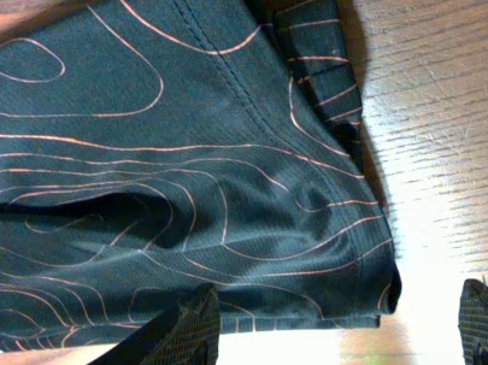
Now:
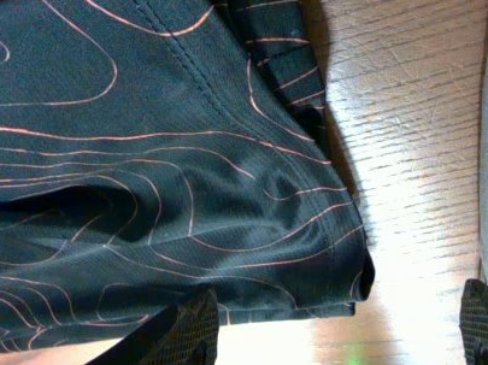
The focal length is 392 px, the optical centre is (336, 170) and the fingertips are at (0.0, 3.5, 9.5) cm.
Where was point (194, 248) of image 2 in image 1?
[224, 255]
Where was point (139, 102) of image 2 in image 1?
[182, 116]
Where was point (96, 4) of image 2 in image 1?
[149, 23]
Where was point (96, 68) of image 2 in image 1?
[144, 82]
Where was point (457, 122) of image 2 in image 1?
out of view
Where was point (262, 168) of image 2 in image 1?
[295, 180]
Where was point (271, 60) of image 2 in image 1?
[312, 78]
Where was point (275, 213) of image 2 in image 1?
[306, 224]
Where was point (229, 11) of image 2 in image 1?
[274, 31]
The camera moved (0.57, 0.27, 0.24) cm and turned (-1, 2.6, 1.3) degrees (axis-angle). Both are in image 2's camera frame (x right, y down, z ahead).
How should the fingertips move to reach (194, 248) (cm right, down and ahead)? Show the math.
In image 1: (224, 255)
Lens distortion: small
Corrected for the turn = (224, 255) rotated by (1, -2.6, -1.3) degrees = (207, 252)
Parallax in x = 207 - 194 = 13 px
Pixels from centre = 207 - 336 = -129 px
Depth = (focal length · move right - pixels from centre · move ahead) / parallax = (392 · 0.57 - (-129) · 0.24) / 13 = (223.44 - (-30.96)) / 13 = 254.4 / 13 = 19.6 cm
Right of the camera = (x - centre x) · depth / focal length = (194 - 336) · 19.6 / 392 = -7.1 cm
Down from the camera = (y - centre y) · depth / focal length = (248 - 170) · 19.6 / 392 = 3.9 cm
From the fingertips = (right, down, depth) - fingertips = (-7.1, 3.9, 19.6) - (0.0, 3.5, 9.5) = (-7.1, 0.4, 10.1) cm
Between the fingers? no
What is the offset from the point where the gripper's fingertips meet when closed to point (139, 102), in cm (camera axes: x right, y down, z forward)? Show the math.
In image 1: (182, 116)
Lens distortion: small
Corrected for the turn = (182, 116) rotated by (1, -2.6, -1.3) degrees = (159, 112)
Parallax in x = 159 - 139 = 20 px
Pixels from centre = 159 - 336 = -177 px
Depth = (focal length · move right - pixels from centre · move ahead) / parallax = (392 · 0.57 - (-177) · 0.24) / 20 = (223.44 - (-42.48)) / 20 = 265.92 / 20 = 13.3 cm
Right of the camera = (x - centre x) · depth / focal length = (139 - 336) · 13.3 / 392 = -6.7 cm
Down from the camera = (y - centre y) · depth / focal length = (102 - 170) · 13.3 / 392 = -2.3 cm
From the fingertips = (right, down, depth) - fingertips = (-6.7, -2.3, 13.3) - (0.0, 3.5, 9.5) = (-6.7, -5.8, 3.8) cm
Between the fingers? no
